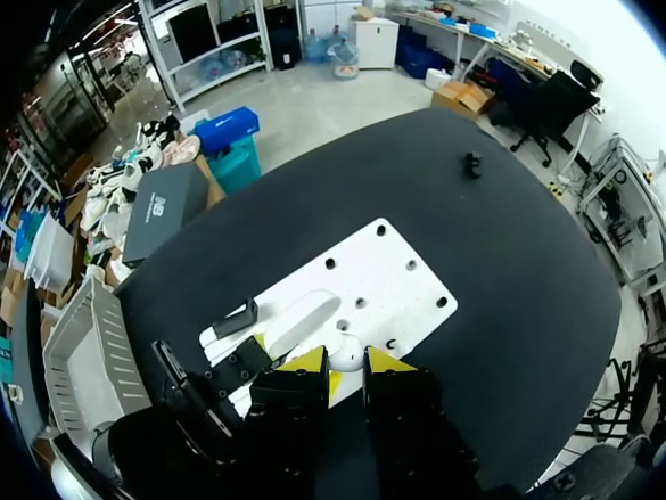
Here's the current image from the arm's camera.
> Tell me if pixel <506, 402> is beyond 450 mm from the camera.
no
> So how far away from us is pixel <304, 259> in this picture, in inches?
12.3 in
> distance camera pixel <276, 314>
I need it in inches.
10.8 in
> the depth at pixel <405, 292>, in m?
0.278 m
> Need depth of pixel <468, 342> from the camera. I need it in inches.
9.9 in
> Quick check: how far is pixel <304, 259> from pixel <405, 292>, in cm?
13.6 cm
